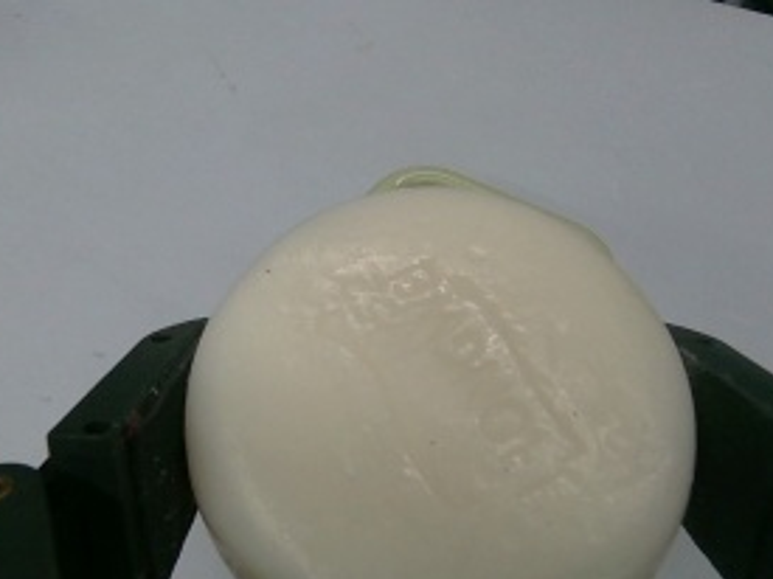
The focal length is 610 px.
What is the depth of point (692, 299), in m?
0.21
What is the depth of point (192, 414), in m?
0.08
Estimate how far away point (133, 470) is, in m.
0.07
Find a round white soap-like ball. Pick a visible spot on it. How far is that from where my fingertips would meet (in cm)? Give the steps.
Where the fingertips would meet: at (420, 384), depth ≈ 11.2 cm
Round white soap-like ball: at (442, 403), depth ≈ 7.3 cm
Forward = object depth - fingertip depth = 7.3 - 11.2 = -3.9 cm
Right of the fingertips ≈ 0.0 cm
Down from the fingertips ≈ -0.1 cm
Total distance = sqrt(forward^2 + right^2 + down^2) = sqrt((-3.9)^2 + 0.0^2 + (-0.1)^2) = 3.9 cm
